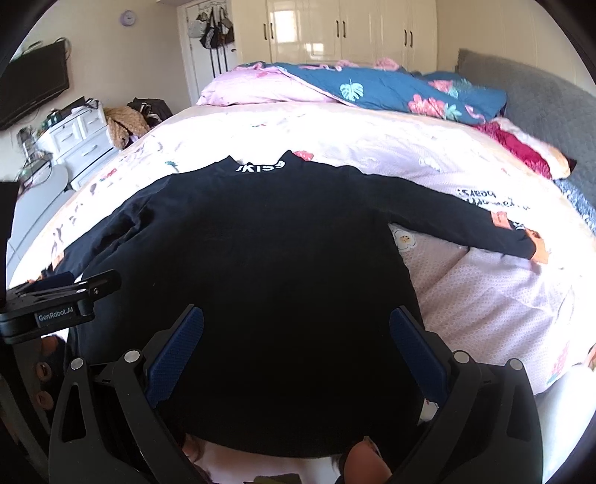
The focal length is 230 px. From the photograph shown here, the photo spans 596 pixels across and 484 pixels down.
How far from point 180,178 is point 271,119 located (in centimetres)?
43.0

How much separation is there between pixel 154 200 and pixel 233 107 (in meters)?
0.969

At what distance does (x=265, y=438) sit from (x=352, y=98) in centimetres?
115.6

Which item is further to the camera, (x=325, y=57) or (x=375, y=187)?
(x=325, y=57)

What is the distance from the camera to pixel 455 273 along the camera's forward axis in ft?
0.637

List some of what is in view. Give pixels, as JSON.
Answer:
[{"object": "grey headboard", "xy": [540, 112]}]

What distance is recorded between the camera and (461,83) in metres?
0.777

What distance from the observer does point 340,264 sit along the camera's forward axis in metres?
0.235

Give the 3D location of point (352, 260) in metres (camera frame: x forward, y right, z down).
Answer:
(0.236, 0.059, 0.016)

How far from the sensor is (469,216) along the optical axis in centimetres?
29.1

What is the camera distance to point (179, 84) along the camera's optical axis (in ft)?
7.789

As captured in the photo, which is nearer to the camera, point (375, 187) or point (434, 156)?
point (375, 187)

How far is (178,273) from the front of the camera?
23.8 cm

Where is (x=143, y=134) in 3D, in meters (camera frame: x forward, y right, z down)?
(1.363, -1.215, -0.881)

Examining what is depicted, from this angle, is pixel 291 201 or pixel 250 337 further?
pixel 291 201

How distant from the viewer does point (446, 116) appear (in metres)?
0.822

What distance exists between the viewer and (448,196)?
0.330 meters

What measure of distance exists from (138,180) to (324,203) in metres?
0.442
